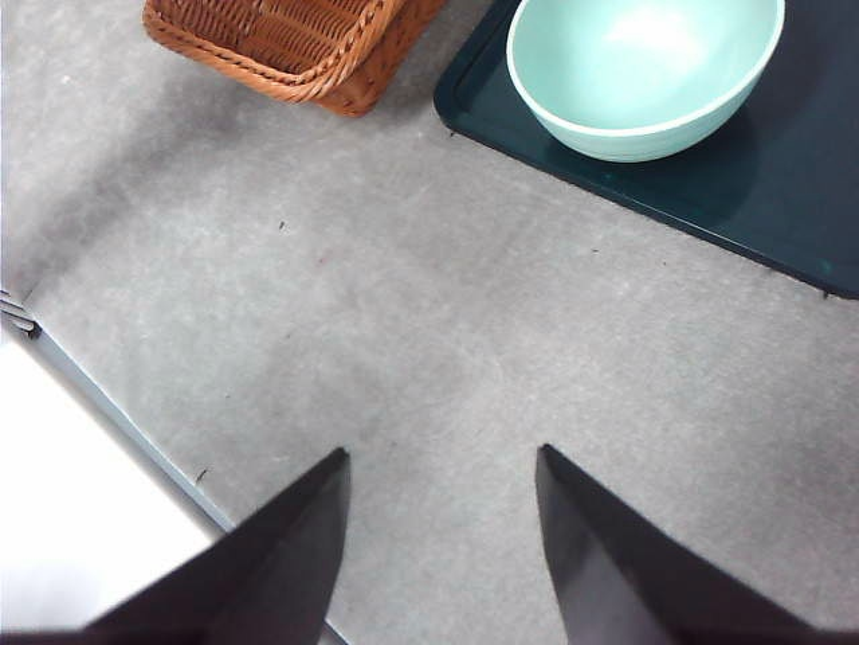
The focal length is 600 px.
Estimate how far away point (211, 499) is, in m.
0.336
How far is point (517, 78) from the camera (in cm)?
28.6
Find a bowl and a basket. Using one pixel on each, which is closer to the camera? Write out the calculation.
Bowl: pixel (646, 74), depth: about 32.8 cm
Basket: pixel (289, 40), depth: about 42.5 cm
Depths: 32.8 < 42.5
Closer to the camera: bowl
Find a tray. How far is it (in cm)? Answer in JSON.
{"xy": [792, 202], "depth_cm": 28.2}
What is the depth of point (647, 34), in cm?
33.0
